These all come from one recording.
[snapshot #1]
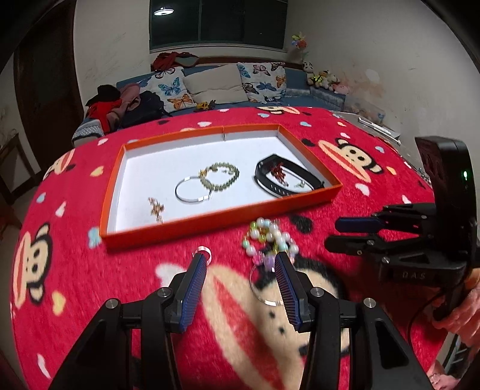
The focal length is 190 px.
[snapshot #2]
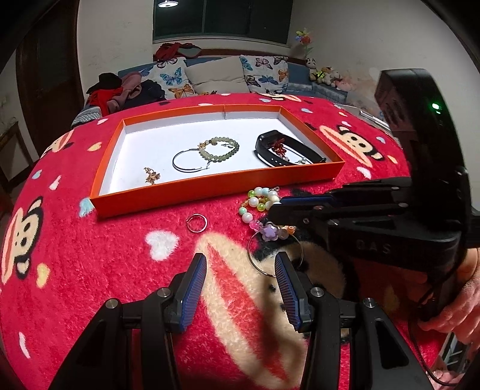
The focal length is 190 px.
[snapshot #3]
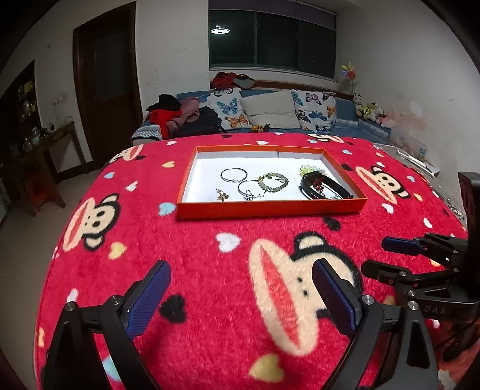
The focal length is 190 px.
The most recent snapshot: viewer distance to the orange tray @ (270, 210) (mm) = 253
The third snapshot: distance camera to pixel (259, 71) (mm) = 1983
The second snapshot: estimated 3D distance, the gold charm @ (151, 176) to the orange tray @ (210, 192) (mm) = 81
